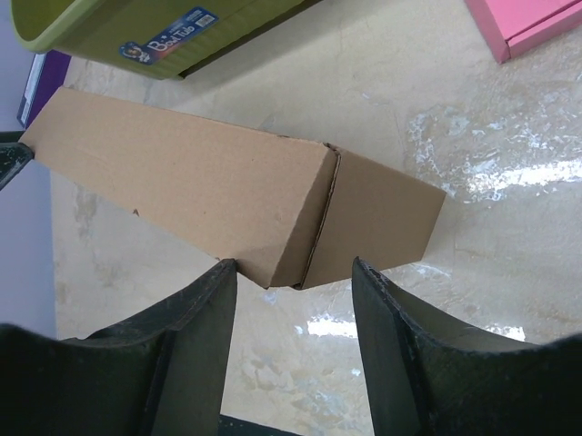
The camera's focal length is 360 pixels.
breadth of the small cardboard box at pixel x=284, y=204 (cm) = 6
